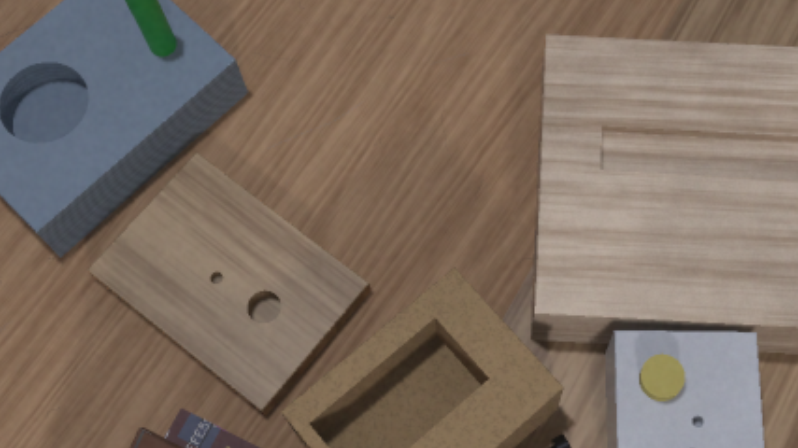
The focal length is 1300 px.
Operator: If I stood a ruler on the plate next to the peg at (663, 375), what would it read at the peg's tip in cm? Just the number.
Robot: 0.7
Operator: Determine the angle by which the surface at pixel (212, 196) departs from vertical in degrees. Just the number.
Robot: 90
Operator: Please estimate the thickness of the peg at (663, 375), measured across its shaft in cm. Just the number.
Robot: 1.8
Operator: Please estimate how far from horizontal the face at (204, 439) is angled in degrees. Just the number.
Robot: 0
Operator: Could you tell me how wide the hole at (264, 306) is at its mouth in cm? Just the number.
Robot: 1.5
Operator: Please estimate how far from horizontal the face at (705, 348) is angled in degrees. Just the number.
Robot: 0
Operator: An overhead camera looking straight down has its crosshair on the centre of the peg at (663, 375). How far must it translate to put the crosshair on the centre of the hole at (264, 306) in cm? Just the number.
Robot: 17.6
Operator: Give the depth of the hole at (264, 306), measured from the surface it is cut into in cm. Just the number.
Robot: 1.1
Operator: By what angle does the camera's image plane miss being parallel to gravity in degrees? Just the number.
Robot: 70
